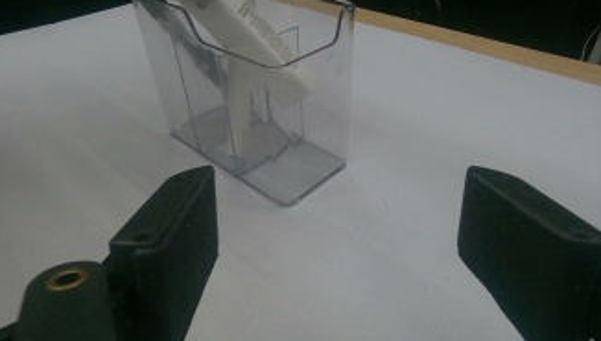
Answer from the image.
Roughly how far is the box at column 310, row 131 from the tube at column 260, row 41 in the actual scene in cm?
That's roughly 5.8 cm.
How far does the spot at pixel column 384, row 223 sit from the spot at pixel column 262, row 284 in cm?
That's roughly 7.4 cm.
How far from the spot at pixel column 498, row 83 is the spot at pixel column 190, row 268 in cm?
Looks like 34.1 cm.
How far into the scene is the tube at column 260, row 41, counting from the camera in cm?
Looks like 22.3 cm.
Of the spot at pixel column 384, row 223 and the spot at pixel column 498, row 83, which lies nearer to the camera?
Closer: the spot at pixel column 384, row 223
